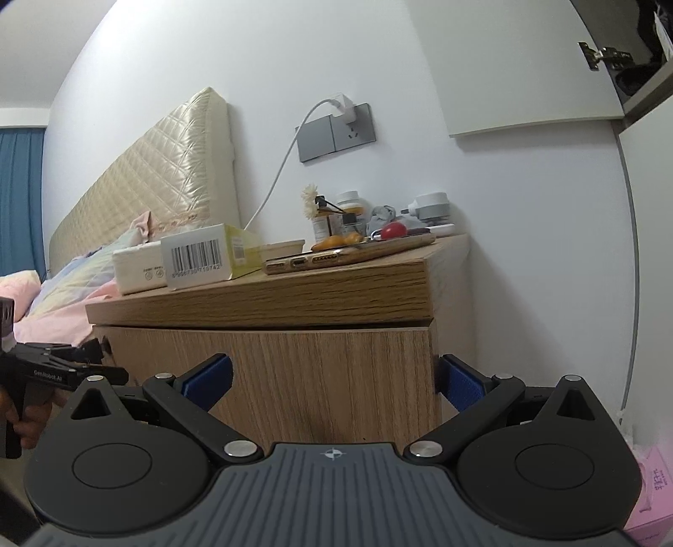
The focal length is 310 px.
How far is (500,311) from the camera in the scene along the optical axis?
0.510 metres

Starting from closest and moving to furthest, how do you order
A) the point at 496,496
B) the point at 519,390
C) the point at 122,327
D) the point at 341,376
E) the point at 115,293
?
the point at 496,496 < the point at 519,390 < the point at 341,376 < the point at 122,327 < the point at 115,293

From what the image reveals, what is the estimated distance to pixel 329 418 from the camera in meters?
0.155

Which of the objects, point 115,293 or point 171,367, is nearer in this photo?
point 171,367

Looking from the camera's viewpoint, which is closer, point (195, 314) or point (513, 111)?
point (195, 314)

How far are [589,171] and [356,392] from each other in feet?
1.817

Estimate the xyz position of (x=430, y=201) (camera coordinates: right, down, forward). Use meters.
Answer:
(0.163, -0.134, 0.494)

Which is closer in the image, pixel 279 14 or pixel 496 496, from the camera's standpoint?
pixel 496 496

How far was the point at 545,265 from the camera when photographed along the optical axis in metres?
0.459

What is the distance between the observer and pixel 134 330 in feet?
0.763

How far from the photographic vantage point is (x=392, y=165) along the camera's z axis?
556 mm

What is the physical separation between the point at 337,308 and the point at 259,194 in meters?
0.628

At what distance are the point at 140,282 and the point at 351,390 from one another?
1.037 ft

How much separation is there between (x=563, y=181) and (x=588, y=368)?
0.349 meters

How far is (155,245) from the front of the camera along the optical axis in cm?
34.7

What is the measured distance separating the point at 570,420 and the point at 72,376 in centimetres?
33.1

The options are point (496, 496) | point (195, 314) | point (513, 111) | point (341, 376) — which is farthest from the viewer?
point (513, 111)

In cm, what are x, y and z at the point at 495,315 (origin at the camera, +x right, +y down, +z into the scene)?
(29.4, 6.0, 51.6)

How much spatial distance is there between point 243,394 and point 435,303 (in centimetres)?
12.7

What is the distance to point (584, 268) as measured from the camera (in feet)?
1.384

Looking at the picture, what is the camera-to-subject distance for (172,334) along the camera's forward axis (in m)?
0.198

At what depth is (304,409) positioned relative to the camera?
161mm

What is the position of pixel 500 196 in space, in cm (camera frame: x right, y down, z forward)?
(29.0, -14.8, 47.7)
